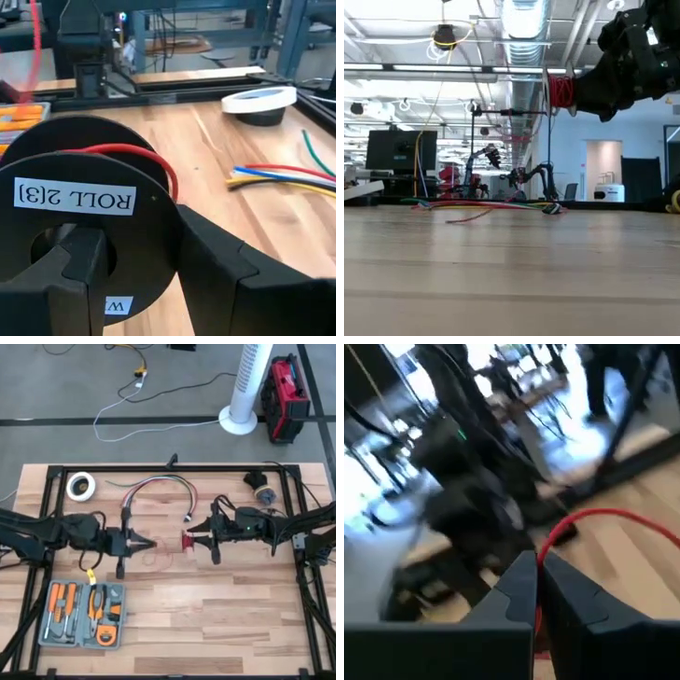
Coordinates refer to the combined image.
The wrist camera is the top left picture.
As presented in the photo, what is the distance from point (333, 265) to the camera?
0.305 meters

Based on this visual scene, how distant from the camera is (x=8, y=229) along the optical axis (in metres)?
0.083

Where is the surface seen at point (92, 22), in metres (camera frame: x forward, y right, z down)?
(0.479, -0.124, -0.238)

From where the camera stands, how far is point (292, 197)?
0.381 meters

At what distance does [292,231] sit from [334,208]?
0.067 m

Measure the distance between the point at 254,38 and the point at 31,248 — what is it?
3.312 metres

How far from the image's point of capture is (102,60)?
1.725 ft

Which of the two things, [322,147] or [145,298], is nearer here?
[145,298]

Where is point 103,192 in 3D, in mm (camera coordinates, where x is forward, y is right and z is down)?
(84, -19, 7)

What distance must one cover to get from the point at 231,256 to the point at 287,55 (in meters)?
2.842

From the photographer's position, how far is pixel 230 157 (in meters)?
0.446

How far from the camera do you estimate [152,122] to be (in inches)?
20.73

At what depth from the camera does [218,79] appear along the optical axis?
0.649 meters

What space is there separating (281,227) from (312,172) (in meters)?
0.107

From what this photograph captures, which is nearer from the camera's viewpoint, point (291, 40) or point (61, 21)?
point (61, 21)

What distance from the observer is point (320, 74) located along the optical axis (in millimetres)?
2902

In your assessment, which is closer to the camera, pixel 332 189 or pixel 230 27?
pixel 332 189
